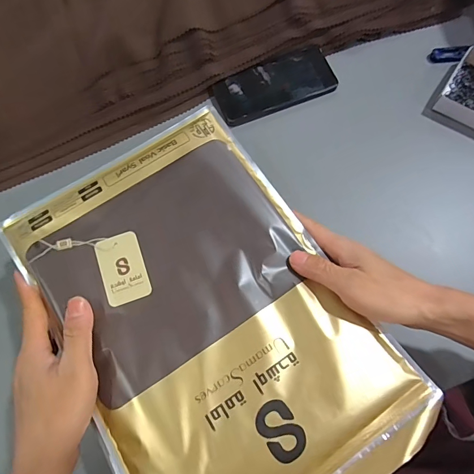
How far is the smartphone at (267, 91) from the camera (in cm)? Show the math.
Edges: (215, 106), (329, 65)
Actual size across the view ~ 16.9 cm
Apparent size = sqrt((329 - 215)**2 + (106 - 65)**2) = 121 px
Focal length ~ 360 px
Distance = focal length * actual size / apparent size = 360 * 16.9 / 121 = 50.3 cm
